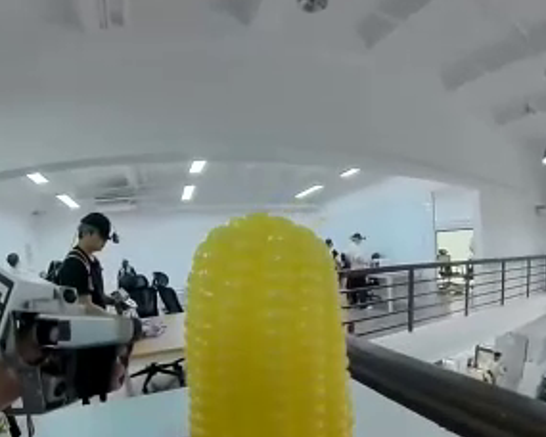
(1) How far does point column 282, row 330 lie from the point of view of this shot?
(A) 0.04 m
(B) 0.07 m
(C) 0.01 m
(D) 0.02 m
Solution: (B)
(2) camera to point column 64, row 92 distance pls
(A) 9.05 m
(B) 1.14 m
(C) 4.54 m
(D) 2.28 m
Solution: (D)
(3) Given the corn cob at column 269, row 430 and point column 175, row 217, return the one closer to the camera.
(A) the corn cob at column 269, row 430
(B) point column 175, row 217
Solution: (A)
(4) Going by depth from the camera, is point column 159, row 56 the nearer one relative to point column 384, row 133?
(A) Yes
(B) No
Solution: (A)
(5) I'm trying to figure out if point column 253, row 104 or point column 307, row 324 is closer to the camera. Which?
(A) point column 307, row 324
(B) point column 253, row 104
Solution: (A)
